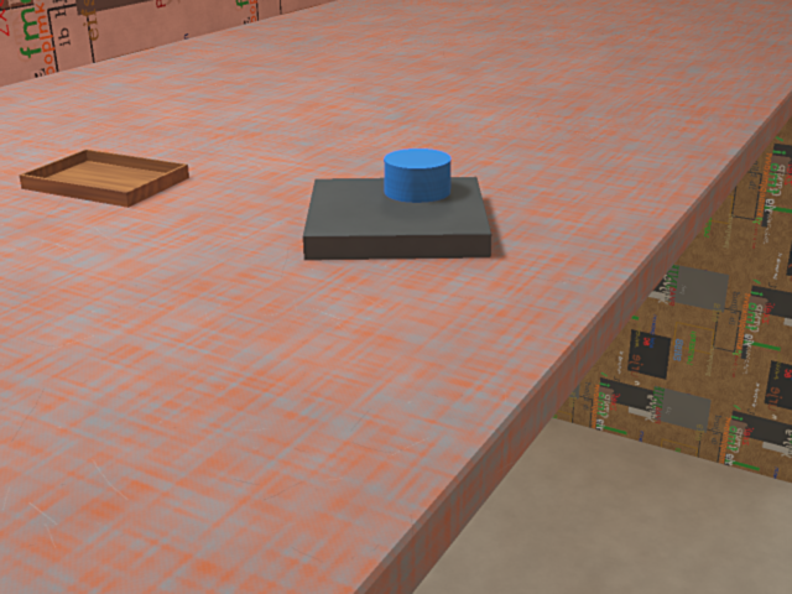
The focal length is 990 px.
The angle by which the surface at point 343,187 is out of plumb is 90°.
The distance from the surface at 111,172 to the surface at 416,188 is 25.1 centimetres.
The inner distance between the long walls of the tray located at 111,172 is 6.6 centimetres.
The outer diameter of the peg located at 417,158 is 4.3 centimetres.
